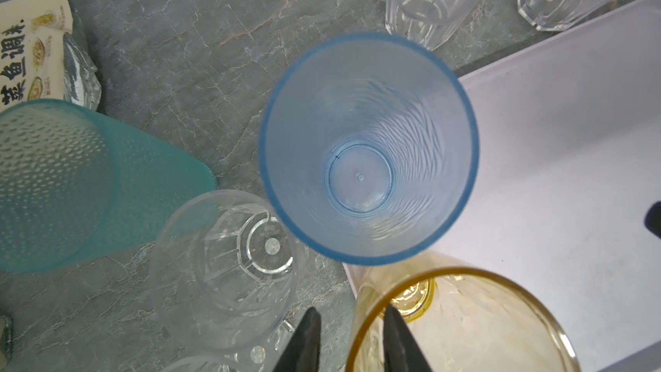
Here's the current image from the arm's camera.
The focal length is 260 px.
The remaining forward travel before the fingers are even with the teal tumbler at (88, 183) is 0.05 m.
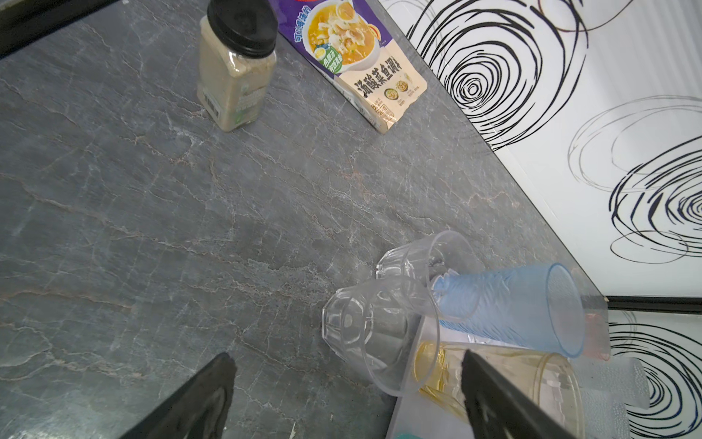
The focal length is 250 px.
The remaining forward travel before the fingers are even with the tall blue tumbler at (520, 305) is 0.11 m.
